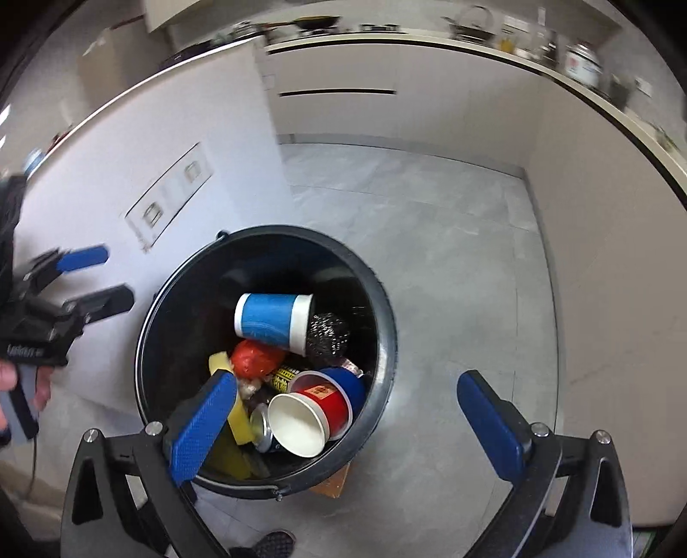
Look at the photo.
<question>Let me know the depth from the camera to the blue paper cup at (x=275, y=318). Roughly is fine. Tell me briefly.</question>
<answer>The blue paper cup at (x=275, y=318) sits about 28 cm away.</answer>
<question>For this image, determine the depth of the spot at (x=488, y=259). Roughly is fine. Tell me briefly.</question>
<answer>Depth: 101 cm.</answer>
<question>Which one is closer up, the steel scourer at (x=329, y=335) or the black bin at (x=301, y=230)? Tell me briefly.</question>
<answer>The black bin is closer to the camera.</answer>
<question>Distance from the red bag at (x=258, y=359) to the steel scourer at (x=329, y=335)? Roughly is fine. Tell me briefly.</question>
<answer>Around 10 cm.</answer>
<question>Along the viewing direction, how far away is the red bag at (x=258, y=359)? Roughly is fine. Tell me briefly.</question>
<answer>About 31 cm.</answer>
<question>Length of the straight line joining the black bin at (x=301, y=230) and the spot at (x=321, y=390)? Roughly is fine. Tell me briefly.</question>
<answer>Approximately 16 cm.</answer>
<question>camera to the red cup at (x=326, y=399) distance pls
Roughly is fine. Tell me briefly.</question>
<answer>It's 25 cm away.</answer>
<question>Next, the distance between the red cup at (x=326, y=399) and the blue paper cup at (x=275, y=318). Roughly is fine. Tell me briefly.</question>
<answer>Approximately 10 cm.</answer>
